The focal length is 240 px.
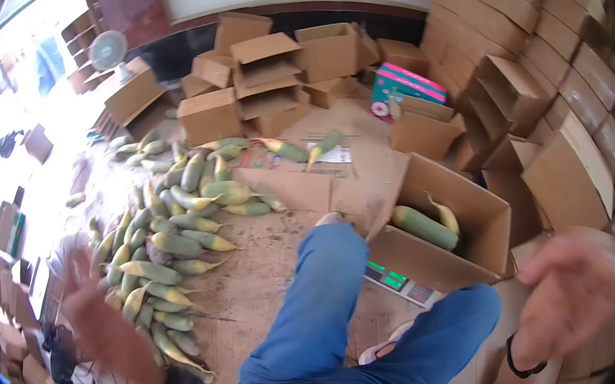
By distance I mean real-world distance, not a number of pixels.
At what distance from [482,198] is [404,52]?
102.8 cm

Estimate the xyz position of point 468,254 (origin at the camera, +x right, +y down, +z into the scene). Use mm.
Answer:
(511, 203, 602)

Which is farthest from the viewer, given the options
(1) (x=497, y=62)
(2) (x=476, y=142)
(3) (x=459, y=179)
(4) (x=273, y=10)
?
(4) (x=273, y=10)

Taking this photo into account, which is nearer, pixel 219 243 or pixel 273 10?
pixel 219 243

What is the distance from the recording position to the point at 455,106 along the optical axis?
907mm

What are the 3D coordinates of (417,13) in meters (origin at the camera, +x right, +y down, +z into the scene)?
(0.686, -1.085, 1.007)

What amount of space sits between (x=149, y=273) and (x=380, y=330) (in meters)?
0.804

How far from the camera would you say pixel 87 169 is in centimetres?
98.1

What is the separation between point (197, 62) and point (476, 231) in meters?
1.397

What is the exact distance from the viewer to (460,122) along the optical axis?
2.890 feet

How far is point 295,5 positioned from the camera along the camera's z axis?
1012mm

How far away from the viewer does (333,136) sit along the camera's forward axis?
1048 mm

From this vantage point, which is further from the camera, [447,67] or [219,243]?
[447,67]

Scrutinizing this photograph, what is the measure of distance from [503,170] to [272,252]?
35.27 inches

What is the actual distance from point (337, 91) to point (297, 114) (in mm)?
257

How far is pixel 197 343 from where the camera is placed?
626mm

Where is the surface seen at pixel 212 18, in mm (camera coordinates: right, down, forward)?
(-635, -1170, 1170)

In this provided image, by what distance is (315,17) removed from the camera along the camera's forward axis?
3.519 ft

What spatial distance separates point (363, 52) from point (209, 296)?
1.338m

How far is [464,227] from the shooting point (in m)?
0.577

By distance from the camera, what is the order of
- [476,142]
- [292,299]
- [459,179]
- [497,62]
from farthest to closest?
[476,142], [497,62], [459,179], [292,299]

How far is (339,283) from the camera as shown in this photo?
0.333 metres
